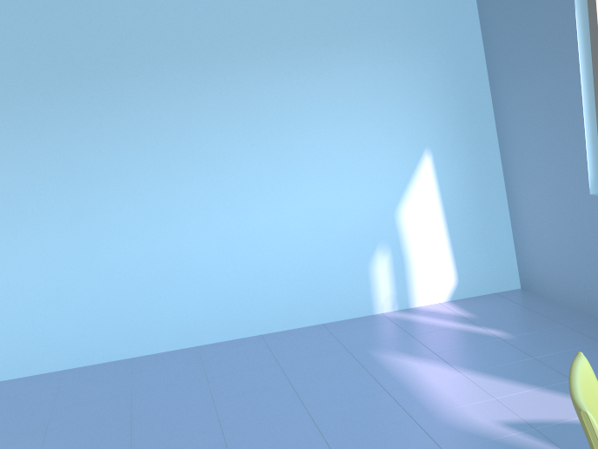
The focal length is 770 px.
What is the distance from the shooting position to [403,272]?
194 inches

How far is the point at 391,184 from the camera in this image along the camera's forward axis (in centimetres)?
490

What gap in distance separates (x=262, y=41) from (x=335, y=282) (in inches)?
61.6

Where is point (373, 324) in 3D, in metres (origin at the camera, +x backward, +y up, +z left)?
(-4.72, -0.61, -0.46)

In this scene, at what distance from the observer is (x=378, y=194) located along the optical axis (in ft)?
16.0

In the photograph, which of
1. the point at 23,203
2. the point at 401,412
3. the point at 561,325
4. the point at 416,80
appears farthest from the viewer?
the point at 416,80

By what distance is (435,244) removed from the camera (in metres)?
4.95

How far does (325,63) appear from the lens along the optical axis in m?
4.83

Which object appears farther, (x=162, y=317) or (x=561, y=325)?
(x=162, y=317)

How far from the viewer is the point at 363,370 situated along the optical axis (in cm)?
395

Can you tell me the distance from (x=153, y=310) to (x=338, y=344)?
1.14 meters

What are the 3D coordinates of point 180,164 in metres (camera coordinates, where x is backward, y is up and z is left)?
(-4.65, 0.36, 0.71)

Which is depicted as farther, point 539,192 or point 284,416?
point 539,192

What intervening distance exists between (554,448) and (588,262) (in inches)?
63.9

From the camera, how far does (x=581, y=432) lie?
9.63 ft

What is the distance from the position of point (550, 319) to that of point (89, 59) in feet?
10.0

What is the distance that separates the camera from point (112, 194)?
458 centimetres

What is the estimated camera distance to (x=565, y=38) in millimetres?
4057

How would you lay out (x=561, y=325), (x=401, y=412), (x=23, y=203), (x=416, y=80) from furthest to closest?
(x=416, y=80)
(x=23, y=203)
(x=561, y=325)
(x=401, y=412)

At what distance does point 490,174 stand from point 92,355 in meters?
2.74

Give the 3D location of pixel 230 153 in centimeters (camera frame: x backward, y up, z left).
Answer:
(-471, 43, 41)

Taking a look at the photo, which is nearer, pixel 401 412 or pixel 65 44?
pixel 401 412

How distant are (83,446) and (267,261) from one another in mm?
1652
